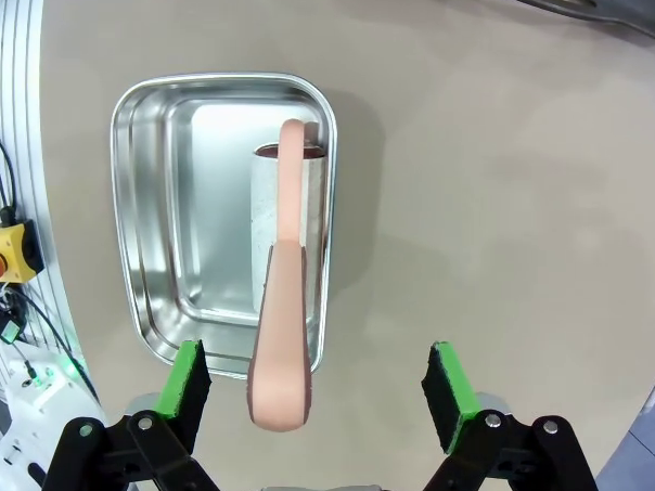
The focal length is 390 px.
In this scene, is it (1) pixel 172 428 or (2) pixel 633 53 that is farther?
(2) pixel 633 53

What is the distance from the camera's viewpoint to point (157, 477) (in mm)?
72

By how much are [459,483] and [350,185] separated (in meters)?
0.203

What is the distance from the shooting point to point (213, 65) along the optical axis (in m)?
0.231

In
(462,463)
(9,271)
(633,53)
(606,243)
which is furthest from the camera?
(9,271)

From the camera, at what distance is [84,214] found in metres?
0.277

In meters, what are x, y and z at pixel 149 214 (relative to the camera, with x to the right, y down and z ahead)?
(-0.118, -0.021, 0.242)

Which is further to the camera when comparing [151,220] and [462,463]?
[151,220]

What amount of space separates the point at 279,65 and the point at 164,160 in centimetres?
9.9

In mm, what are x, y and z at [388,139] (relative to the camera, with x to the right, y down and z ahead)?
(38, -67, 239)

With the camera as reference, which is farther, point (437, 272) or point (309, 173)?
point (437, 272)

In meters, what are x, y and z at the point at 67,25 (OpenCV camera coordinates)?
(-0.199, -0.171, 0.222)

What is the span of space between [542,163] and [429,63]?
10.0cm

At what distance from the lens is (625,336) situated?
0.896 feet

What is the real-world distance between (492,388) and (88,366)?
389mm

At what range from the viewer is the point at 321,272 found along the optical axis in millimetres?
218

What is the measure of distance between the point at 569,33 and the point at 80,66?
34.7 centimetres

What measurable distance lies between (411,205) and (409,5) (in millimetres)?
129

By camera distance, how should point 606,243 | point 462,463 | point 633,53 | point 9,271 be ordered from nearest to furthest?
point 462,463 → point 633,53 → point 606,243 → point 9,271

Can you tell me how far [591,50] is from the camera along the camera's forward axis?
20.0cm

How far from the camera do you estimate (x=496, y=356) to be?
0.946ft

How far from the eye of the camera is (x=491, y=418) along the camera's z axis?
9.2 cm

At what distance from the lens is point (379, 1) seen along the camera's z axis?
0.208 meters
